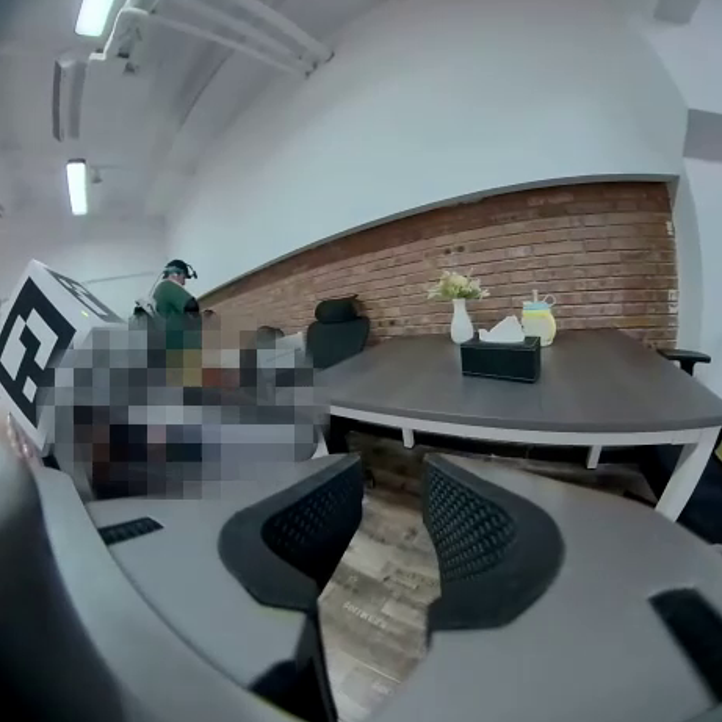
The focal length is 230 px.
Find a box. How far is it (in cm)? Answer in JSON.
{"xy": [500, 357], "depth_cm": 58.7}
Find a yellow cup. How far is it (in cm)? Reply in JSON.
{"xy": [539, 320], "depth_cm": 79.4}
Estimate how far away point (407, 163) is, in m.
1.020
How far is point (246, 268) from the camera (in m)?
1.770
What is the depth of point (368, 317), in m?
1.477
